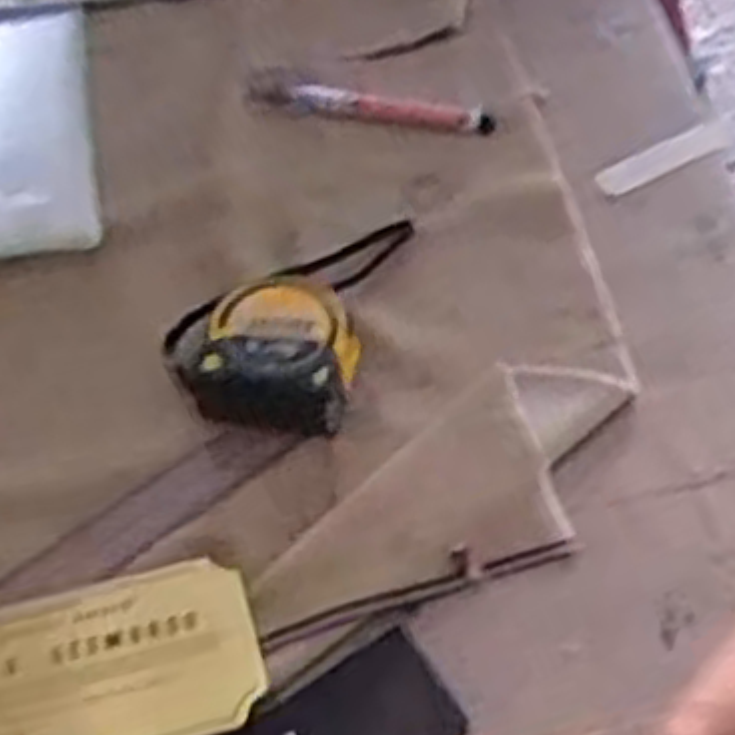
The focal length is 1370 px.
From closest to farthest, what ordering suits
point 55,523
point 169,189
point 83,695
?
point 83,695 → point 55,523 → point 169,189

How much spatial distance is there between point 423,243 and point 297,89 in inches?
4.81

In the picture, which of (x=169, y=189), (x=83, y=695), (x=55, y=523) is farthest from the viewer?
(x=169, y=189)

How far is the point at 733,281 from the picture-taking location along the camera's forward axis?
670 millimetres

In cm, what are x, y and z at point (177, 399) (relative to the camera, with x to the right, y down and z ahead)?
(-8.8, 1.6, 65.1)

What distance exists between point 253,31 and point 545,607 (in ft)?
1.238

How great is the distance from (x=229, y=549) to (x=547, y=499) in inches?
5.60

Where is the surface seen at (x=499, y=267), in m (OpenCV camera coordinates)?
(0.066, -0.049, 0.692)

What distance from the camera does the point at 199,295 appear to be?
0.686m

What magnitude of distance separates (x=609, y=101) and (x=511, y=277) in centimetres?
13.3

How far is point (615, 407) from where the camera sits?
24.78 inches

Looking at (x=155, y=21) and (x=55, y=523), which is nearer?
(x=55, y=523)

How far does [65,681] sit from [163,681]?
0.041 metres

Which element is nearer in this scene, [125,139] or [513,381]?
[513,381]

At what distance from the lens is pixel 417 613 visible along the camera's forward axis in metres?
0.577

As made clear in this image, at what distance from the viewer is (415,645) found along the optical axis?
0.571 m

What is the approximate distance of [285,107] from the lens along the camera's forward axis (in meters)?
0.758

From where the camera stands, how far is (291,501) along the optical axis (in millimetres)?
613

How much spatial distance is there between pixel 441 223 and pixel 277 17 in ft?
0.552

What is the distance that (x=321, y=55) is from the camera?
77.5cm

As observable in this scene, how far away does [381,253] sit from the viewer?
0.701m

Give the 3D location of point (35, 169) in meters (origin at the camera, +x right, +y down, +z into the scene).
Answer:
(-0.163, -0.096, 0.718)

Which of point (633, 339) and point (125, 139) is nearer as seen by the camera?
point (633, 339)
